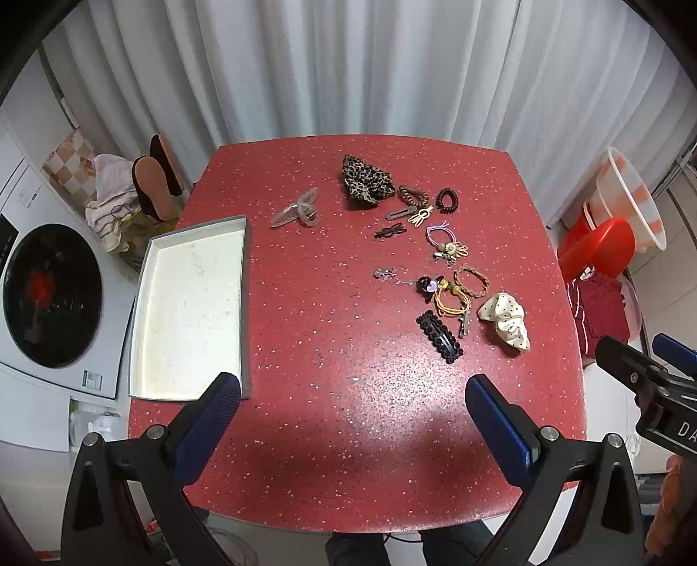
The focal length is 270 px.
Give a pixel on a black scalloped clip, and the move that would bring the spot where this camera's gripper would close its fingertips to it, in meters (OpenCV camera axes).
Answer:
[439, 336], offset (0.119, 0.018, 0.219)

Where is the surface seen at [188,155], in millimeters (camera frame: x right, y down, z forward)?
(-597, -523, 753)

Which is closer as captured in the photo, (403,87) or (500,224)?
(500,224)

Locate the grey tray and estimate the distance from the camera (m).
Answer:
(192, 305), 0.372 m

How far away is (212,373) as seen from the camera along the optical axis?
1.090 feet

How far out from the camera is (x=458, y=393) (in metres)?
0.322

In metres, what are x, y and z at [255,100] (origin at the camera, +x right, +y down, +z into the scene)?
(-0.295, -0.610, 0.625)

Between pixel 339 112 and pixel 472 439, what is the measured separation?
2.776ft

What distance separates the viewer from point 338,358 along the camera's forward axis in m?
0.345

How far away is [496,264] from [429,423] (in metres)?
0.278

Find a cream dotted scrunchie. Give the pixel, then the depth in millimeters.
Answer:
[505, 320], 317 millimeters

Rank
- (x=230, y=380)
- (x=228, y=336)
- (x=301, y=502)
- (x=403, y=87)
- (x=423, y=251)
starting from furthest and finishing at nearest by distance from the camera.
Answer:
1. (x=403, y=87)
2. (x=423, y=251)
3. (x=228, y=336)
4. (x=301, y=502)
5. (x=230, y=380)

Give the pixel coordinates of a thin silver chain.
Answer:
(386, 275)

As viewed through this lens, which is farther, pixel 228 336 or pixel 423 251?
pixel 423 251

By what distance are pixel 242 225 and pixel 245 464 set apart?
0.373m

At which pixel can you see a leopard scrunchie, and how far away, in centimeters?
(366, 181), 43.3 centimeters

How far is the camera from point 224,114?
62.0 cm

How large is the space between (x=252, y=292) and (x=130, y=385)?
25.3cm

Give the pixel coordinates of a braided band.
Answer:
[471,281]

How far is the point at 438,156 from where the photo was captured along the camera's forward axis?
519 mm

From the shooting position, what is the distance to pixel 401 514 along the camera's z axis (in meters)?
0.258

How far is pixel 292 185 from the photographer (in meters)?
0.479

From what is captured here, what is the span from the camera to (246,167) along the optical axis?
0.513 metres
